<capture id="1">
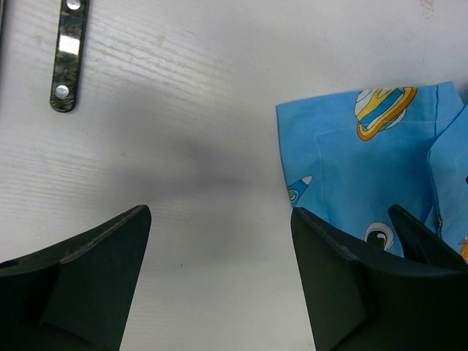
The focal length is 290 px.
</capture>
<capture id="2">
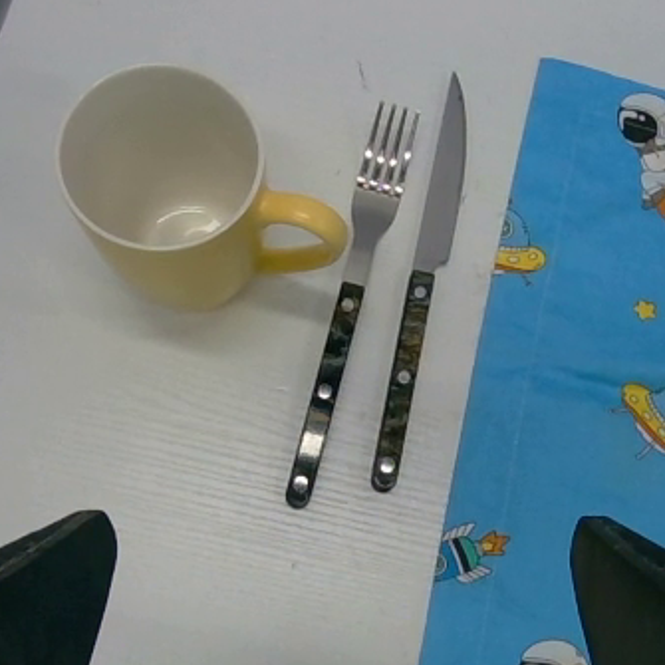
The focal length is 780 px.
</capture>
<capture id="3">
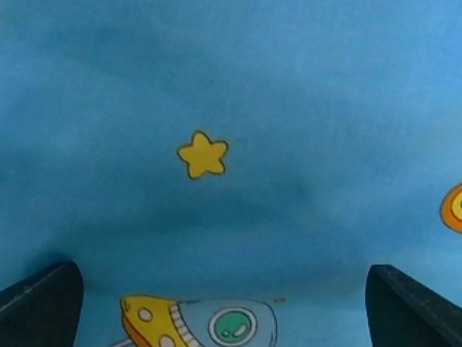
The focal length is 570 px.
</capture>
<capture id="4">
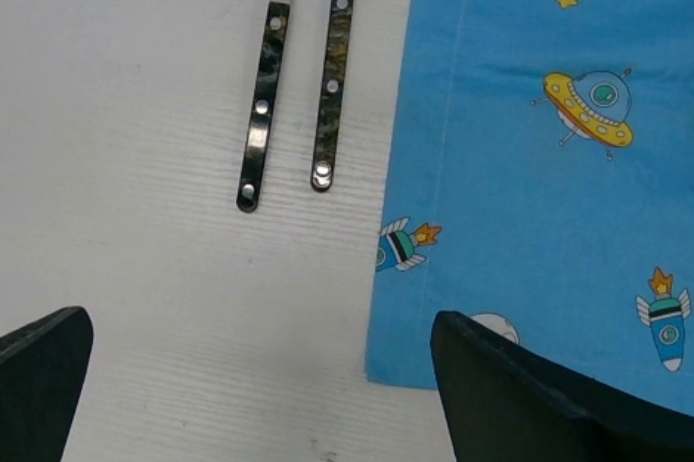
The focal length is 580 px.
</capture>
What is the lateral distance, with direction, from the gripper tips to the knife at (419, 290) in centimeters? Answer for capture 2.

2.9 centimetres to the right, more or less.

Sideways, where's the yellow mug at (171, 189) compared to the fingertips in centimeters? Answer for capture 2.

I'd say 9.4 centimetres to the left.

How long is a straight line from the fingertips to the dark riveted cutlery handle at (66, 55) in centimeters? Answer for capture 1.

About 11.9 centimetres from the dark riveted cutlery handle at (66, 55).

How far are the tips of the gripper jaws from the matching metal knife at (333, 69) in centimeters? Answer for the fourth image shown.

Around 20.8 centimetres to the matching metal knife at (333, 69).

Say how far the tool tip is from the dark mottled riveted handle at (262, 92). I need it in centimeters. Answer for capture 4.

Something like 19.8 centimetres.

